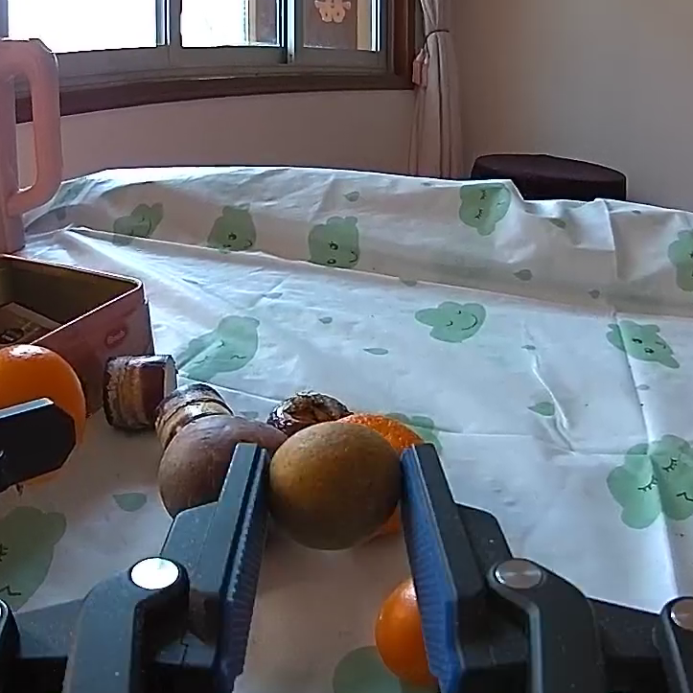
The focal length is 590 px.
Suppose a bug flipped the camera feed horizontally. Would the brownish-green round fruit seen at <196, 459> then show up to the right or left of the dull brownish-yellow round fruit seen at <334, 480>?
right
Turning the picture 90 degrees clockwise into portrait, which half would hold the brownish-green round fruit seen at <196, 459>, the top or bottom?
top
